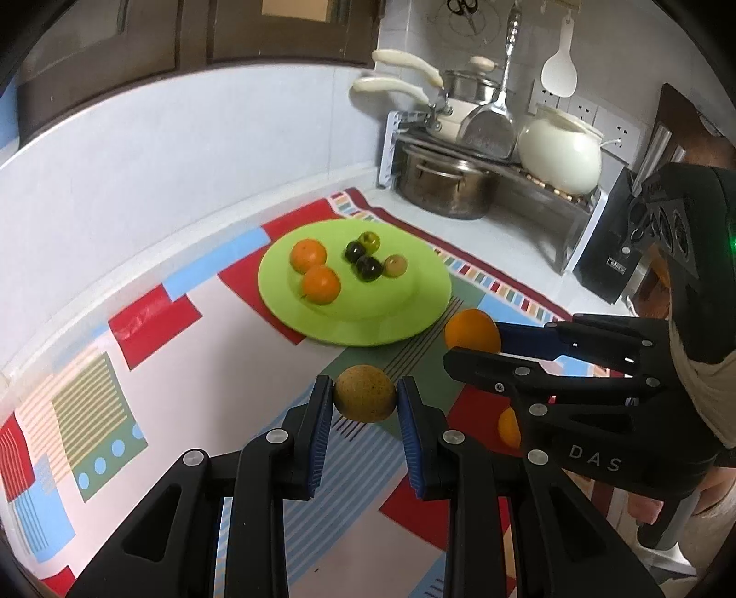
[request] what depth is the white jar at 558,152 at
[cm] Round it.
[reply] The white jar at 558,152 sits about 30 centimetres away.
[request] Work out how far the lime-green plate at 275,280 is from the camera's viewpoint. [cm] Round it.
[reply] That's 30 centimetres.
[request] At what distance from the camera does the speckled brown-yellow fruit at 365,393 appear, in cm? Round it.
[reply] 11 centimetres.
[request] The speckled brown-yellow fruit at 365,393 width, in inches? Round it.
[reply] About 1 inch.
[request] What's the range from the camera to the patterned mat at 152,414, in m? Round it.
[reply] Somewhere near 0.19 metres.
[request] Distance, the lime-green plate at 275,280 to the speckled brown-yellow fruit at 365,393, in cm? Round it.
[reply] ~22 centimetres
